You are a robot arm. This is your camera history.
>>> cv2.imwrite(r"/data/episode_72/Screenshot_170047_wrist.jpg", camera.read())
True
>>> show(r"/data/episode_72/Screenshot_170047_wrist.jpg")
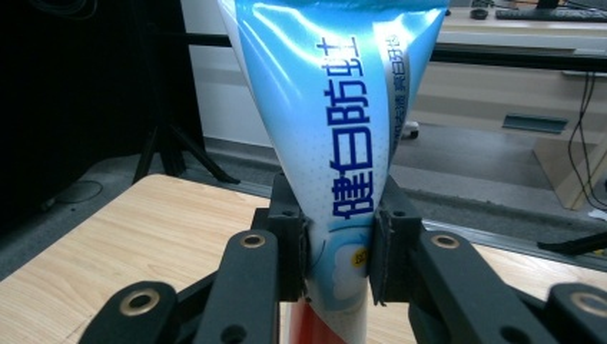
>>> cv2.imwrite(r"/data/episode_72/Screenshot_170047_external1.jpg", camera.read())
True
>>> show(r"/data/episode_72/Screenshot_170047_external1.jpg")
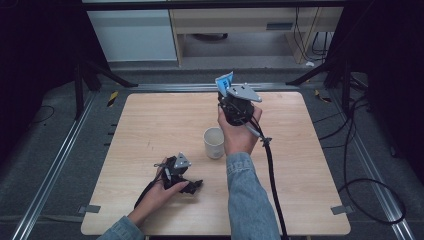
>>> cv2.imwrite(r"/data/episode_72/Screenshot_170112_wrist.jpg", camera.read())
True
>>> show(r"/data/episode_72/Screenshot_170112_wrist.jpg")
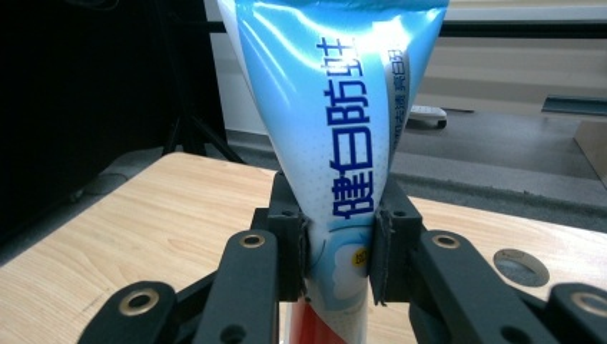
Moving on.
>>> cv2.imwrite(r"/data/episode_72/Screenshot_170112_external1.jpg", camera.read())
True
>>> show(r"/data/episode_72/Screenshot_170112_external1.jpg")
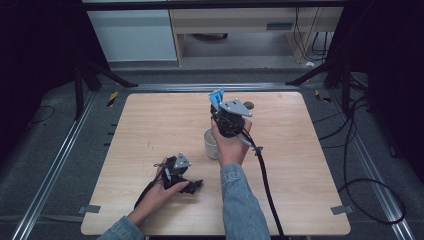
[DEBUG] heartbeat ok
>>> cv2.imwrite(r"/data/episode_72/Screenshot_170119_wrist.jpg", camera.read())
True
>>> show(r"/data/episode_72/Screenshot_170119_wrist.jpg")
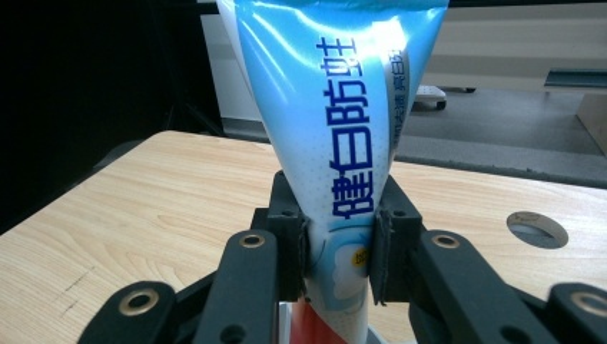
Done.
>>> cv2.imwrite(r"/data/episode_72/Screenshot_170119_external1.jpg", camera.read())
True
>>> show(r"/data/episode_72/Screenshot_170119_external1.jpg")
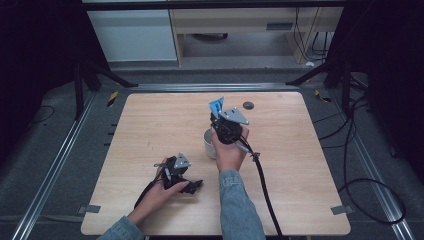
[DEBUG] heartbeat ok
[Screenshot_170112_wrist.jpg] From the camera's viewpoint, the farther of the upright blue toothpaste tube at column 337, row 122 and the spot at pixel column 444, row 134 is the spot at pixel column 444, row 134.
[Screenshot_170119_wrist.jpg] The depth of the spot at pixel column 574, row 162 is 53.1 inches.
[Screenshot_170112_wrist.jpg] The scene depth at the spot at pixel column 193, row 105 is 60.1 inches.
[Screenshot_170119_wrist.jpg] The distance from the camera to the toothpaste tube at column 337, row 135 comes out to 2.9 inches.
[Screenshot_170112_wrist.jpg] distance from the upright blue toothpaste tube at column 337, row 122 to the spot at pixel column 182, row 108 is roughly 60.9 inches
